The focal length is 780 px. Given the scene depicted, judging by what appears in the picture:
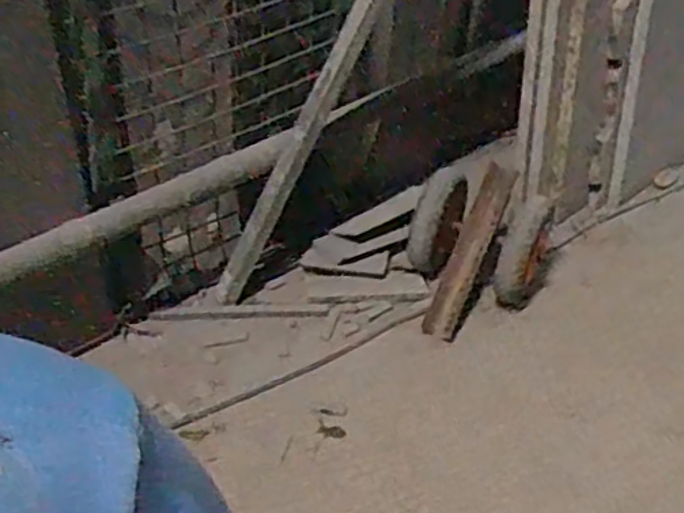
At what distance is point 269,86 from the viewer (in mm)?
1288

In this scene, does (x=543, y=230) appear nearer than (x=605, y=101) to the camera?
Yes

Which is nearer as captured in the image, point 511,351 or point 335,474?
point 335,474

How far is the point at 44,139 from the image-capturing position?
1056mm

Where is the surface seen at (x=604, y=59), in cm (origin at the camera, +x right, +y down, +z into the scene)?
(51.2, -38.4, 150.8)

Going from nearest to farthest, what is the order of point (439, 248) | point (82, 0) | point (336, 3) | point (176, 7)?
point (82, 0), point (176, 7), point (336, 3), point (439, 248)

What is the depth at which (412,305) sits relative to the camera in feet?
4.565

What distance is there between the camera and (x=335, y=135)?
1426 mm

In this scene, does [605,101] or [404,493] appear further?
[605,101]

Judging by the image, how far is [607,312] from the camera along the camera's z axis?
1.411 metres

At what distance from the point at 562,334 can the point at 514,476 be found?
1.031ft

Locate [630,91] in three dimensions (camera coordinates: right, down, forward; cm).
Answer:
(59.5, -33.9, 159.5)

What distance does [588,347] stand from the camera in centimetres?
133.3

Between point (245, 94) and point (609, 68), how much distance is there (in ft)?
2.462

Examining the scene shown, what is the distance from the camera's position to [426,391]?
1.263 m

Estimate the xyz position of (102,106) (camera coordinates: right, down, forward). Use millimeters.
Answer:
(-325, -203, 1061)

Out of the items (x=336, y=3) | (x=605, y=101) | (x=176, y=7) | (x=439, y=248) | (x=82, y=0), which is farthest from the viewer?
(x=605, y=101)

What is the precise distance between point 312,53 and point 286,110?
0.343 feet

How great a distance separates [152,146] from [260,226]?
0.268 metres

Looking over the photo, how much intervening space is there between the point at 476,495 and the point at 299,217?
57.8 centimetres

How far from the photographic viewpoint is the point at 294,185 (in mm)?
1372

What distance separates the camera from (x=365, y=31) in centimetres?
126.1

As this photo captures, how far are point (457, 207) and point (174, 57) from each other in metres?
0.586
